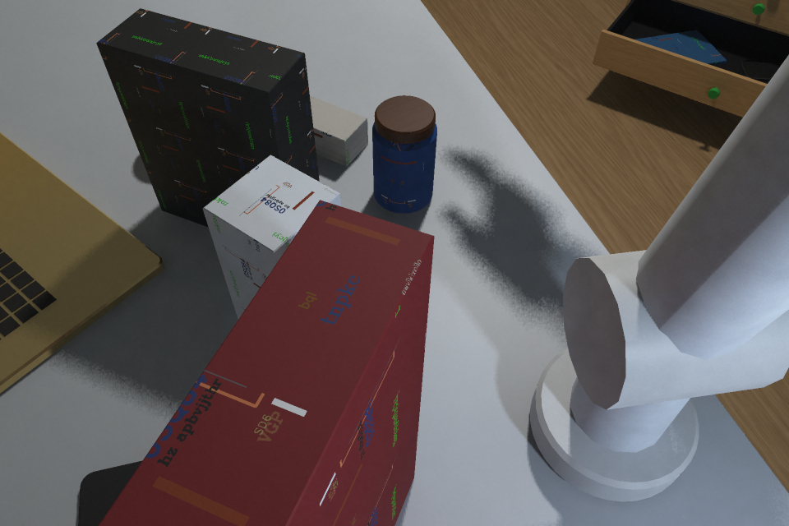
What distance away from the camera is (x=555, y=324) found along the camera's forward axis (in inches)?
24.70

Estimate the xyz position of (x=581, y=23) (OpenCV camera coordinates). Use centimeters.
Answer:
(61.1, -78.3, 214.8)

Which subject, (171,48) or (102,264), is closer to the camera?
(171,48)

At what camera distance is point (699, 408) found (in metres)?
0.574

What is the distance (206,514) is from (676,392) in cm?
30.0

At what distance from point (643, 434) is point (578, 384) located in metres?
0.059

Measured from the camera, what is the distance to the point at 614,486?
0.498 metres

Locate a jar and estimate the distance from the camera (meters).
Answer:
[403,154], 0.641 meters

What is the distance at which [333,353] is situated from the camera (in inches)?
10.21

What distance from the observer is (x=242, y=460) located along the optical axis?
232 millimetres

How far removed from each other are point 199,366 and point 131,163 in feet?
0.972

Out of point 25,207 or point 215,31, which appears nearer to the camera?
point 215,31

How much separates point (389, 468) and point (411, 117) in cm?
36.1

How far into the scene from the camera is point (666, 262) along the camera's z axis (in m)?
0.357

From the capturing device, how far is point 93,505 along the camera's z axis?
0.509 metres

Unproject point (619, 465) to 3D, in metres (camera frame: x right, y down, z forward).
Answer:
(0.173, 0.156, 0.505)

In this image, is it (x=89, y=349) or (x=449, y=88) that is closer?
(x=89, y=349)

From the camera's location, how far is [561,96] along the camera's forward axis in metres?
1.907
